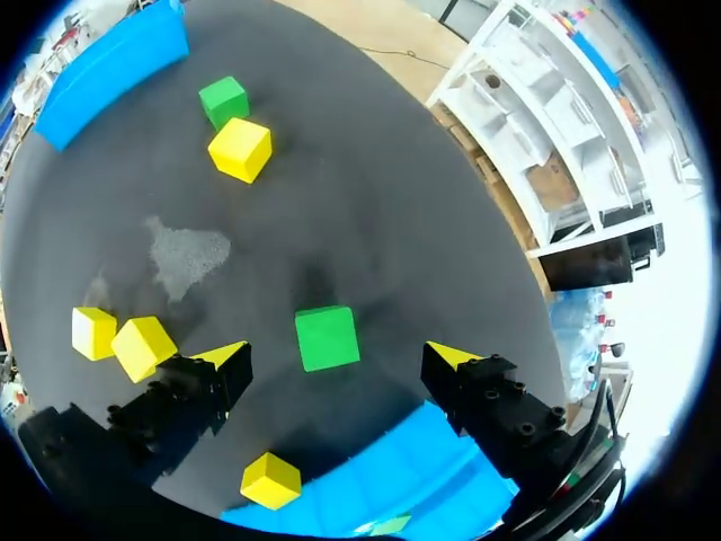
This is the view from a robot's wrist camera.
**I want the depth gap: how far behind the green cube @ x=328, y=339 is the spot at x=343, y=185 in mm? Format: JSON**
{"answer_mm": 45}

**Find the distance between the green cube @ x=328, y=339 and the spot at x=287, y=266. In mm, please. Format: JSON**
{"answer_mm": 55}

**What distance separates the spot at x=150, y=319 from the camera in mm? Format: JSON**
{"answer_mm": 113}

